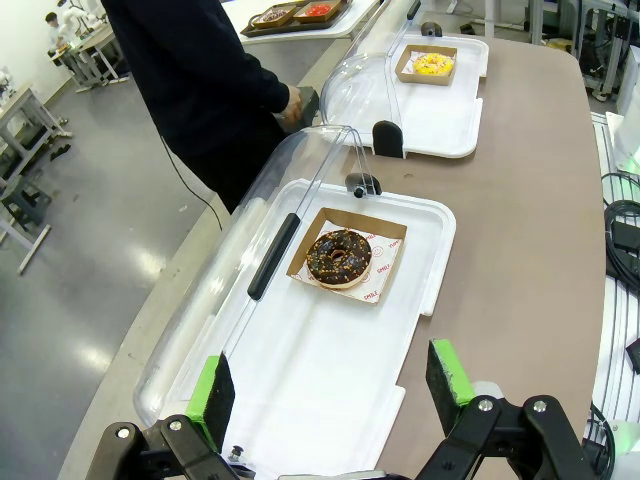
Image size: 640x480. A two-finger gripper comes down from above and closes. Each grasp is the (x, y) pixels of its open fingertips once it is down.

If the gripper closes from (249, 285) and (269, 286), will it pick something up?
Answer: Yes

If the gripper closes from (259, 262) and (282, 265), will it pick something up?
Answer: Yes

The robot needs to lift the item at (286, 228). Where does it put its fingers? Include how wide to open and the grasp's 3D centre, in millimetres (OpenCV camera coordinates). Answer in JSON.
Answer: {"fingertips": [[262, 242], [302, 243]], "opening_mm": 52, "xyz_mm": [-36, -2, 346]}

